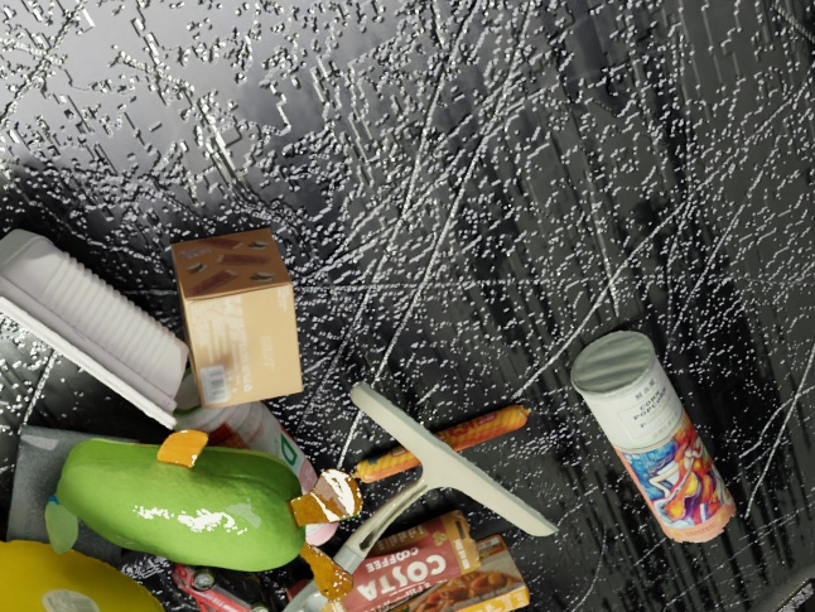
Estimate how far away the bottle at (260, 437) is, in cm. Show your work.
Opposite edges: (179, 391), (338, 526)
Real size across the view ≈ 17.2 cm
Size in pixels = √((338 - 179)² + (526 - 391)²) = 209 px
Focal length ≈ 1160 px
Distance = focal length × real size / size in pixels = 1160 × 17.2 / 209 = 95.5 cm
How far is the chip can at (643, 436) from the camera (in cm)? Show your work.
Opposite edges: (599, 338), (704, 542)
Real size across the view ≈ 20.1 cm
Size in pixels = √((704 - 599)² + (542 - 338)²) = 229 px
Distance = focal length × real size / size in pixels = 1160 × 20.1 / 229 = 101.8 cm
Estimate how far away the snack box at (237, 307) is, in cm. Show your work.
Opposite edges: (223, 234), (253, 401)
Real size across the view ≈ 12.5 cm
Size in pixels = √((253 - 223)² + (401 - 234)²) = 170 px
Distance = focal length × real size / size in pixels = 1160 × 12.5 / 170 = 85.3 cm
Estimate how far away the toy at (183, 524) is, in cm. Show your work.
Opposite edges: (64, 460), (360, 510)
Real size across the view ≈ 22.9 cm
Size in pixels = √((360 - 64)² + (510 - 460)²) = 300 px
Distance = focal length × real size / size in pixels = 1160 × 22.9 / 300 = 88.5 cm
